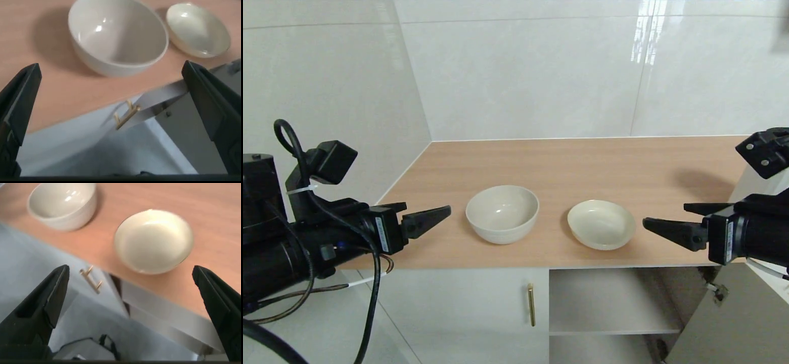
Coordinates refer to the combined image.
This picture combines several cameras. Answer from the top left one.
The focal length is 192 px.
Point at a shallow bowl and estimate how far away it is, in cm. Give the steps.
Pixel: (198, 29)
Endpoints: (166, 13), (226, 50)
Apparent size = √((226 − 166)² + (50 − 13)²) = 70 px
Physical size ≈ 12.9 cm
Distance from the camera = focal length × physical size / apparent size = 192 × 12.9 / 70 = 35.4 cm
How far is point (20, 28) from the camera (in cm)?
26.7
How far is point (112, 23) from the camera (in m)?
0.312
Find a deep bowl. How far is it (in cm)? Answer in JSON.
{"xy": [116, 33], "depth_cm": 31.1}
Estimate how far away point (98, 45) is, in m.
0.291
